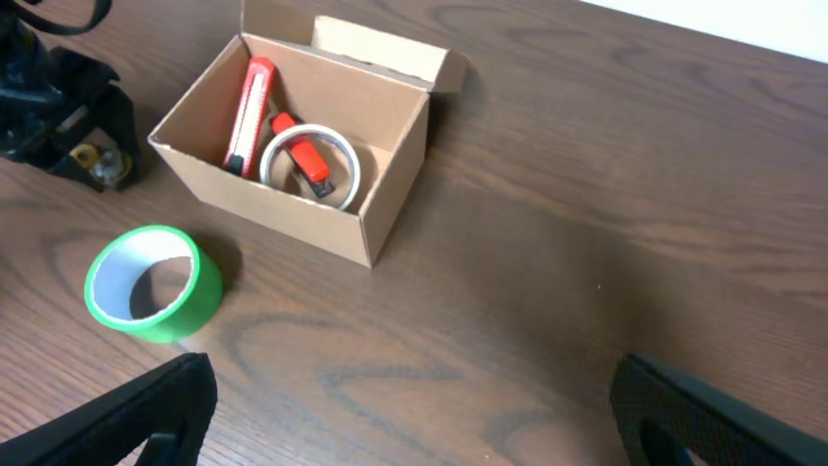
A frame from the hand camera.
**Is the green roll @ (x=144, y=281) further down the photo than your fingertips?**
No.

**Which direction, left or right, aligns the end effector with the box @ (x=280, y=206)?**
left

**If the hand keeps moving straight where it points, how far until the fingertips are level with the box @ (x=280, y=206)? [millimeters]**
245 millimeters or so.

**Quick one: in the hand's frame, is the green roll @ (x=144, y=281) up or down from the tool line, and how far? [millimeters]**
Move 130 millimeters down.

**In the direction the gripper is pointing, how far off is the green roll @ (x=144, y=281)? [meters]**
That'd be 0.256 meters.

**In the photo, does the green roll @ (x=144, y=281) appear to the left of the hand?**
yes

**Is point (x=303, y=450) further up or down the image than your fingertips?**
In the image, point (x=303, y=450) appears further down.

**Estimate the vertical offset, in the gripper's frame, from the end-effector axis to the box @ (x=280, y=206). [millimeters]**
Shift 52 millimeters down.

